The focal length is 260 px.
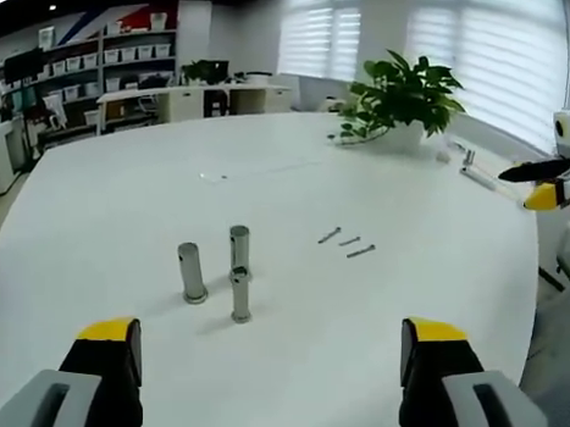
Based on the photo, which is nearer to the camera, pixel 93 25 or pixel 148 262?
pixel 148 262

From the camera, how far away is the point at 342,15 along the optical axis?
2562 millimetres

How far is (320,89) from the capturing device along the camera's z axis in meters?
1.639

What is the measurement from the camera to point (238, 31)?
14.885 feet

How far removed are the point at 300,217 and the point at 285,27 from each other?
4.378 meters

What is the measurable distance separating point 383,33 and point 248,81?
6.699 feet

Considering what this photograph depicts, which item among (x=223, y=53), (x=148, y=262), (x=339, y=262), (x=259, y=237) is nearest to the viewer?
(x=148, y=262)

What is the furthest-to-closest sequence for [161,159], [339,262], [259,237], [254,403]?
[161,159] > [259,237] > [339,262] > [254,403]

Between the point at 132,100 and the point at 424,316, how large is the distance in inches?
193.64

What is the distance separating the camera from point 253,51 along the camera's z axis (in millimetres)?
4286

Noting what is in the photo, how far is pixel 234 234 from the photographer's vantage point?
244mm

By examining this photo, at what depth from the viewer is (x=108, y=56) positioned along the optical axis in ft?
10.609

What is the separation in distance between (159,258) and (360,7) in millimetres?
3425

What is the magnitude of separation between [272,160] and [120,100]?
182.07 inches

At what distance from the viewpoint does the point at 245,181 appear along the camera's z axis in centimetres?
49.7

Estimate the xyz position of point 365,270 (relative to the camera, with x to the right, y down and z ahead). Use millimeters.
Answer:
(103, 72, 311)

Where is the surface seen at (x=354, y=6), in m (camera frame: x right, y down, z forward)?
(0.929, -2.564, 2.367)

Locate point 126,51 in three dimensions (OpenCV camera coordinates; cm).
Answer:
(-288.2, -301.6, 340.1)

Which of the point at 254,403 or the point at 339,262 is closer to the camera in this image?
the point at 254,403

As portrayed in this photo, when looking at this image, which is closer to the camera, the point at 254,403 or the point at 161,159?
the point at 254,403

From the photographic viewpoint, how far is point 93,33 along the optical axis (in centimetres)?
288.3

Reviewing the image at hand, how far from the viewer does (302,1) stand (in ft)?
9.888

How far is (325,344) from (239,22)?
609.2 cm
